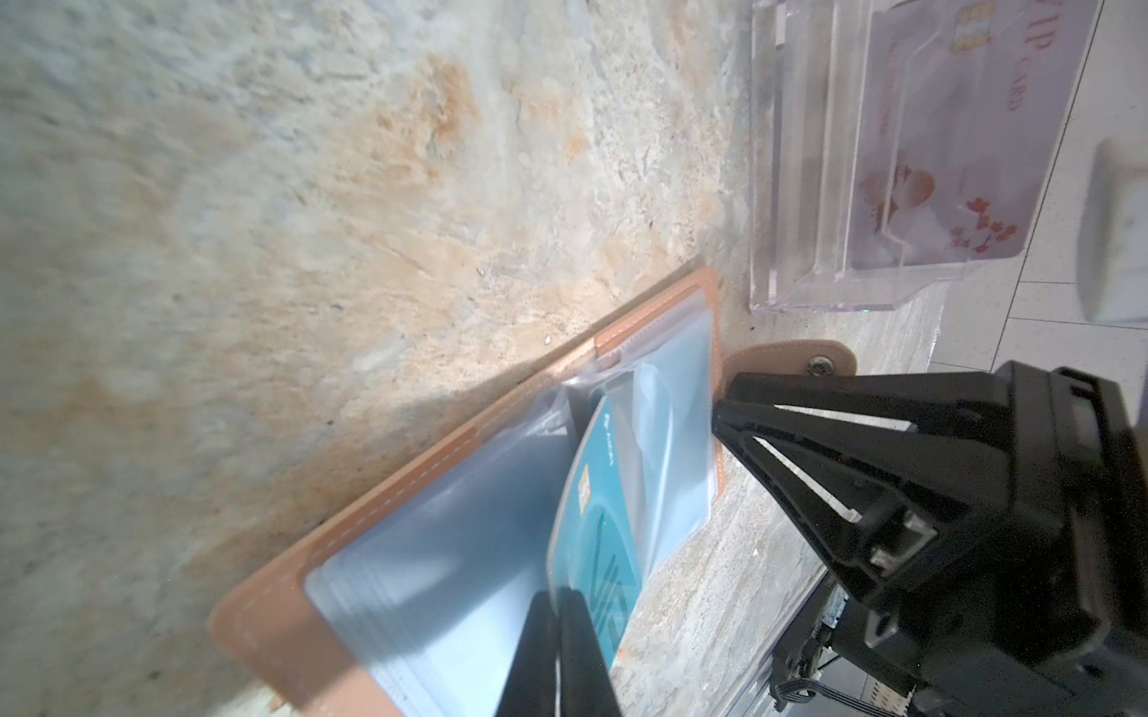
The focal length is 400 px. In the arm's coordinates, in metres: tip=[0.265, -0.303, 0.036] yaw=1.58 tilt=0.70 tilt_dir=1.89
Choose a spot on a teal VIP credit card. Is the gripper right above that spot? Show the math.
Teal VIP credit card: at (595, 515)
Spot straight below the gripper: (508, 554)
Error right in the image ~ 0.020 m
Error up in the image ~ 0.010 m
Image right, in the arm's axes = (cos(yaw), sin(yaw)) = (cos(1.58), sin(1.58)) = (-0.009, 1.000)
Image up, in the arm's axes = (-sin(yaw), cos(yaw)) = (-1.000, -0.009)
Move = error right * image right + error up * image up = 0.020 * (-0.009, 1.000) + 0.010 * (-1.000, -0.009) = (-0.010, 0.020) m
Goal = tip + move = (0.265, -0.303) + (-0.010, 0.020) = (0.255, -0.283) m
Distance to move = sqrt((-0.010)**2 + 0.020**2) = 0.022 m
Lined up (within 0.02 m)? 0.022 >= 0.02, so no
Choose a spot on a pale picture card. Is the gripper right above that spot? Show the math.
Pale picture card: at (993, 154)
Spot straight below the gripper: (508, 554)
Error right in the image ~ 0.171 m
Error up in the image ~ 0.107 m
Image right, in the arm's axes = (cos(yaw), sin(yaw)) = (cos(1.58), sin(1.58)) = (-0.009, 1.000)
Image up, in the arm's axes = (-sin(yaw), cos(yaw)) = (-1.000, -0.009)
Move = error right * image right + error up * image up = 0.171 * (-0.009, 1.000) + 0.107 * (-1.000, -0.009) = (-0.109, 0.170) m
Goal = tip + move = (0.265, -0.303) + (-0.109, 0.170) = (0.156, -0.133) m
Distance to move = sqrt((-0.109)**2 + 0.170**2) = 0.202 m
Lined up (within 0.02 m)? 0.202 >= 0.02, so no
